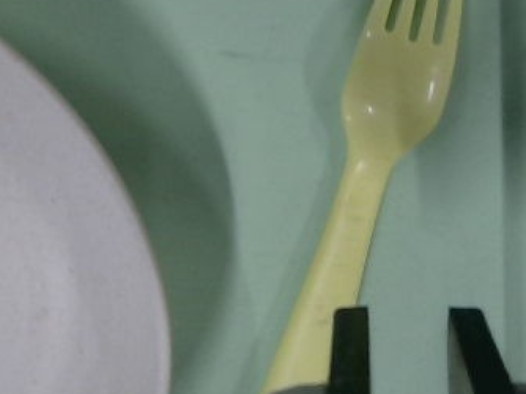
Looking down the gripper's axis, the fingertips are behind the plate at pixel <10, 341> by 0.04 m.
The depth at the fork is 0.18 m.
From the hand's current position, the plate at pixel <10, 341> is to the left.
